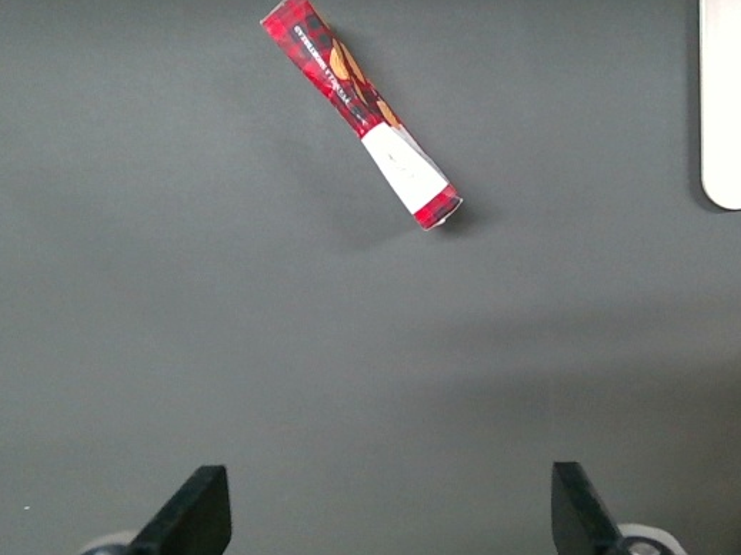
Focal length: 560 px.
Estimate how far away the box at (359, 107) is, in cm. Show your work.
Actual span ≈ 21.3 cm
Edges: (279, 4), (446, 219)
Span in pixels = sqrt((446 - 279)^2 + (219 - 4)^2) = 272 px
Depth = focal length * actual span / span in pixels = 560 * 21.3 / 272 = 43.9 cm
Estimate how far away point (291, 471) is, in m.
0.609
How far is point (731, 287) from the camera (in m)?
0.573
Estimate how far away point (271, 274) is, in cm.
56.8
